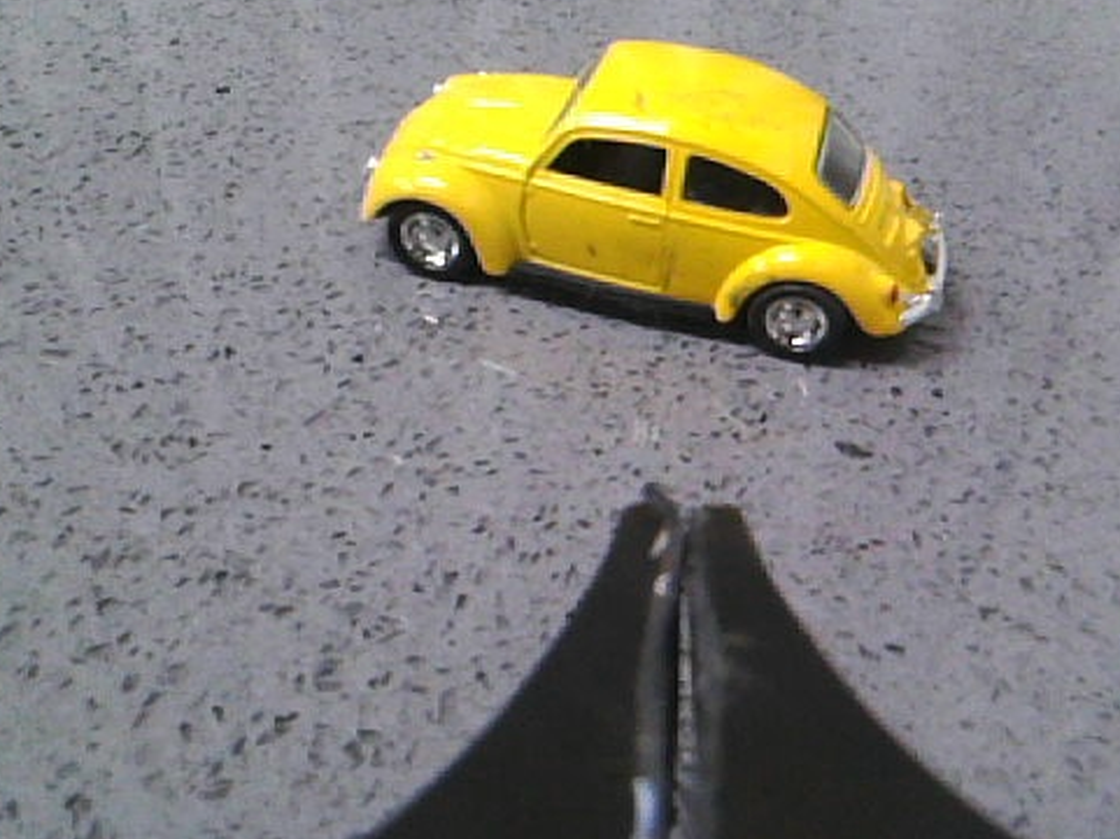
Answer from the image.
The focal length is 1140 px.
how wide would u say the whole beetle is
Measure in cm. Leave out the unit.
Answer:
4.7
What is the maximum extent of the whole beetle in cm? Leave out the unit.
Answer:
10.7
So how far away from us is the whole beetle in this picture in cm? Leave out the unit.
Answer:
19.9
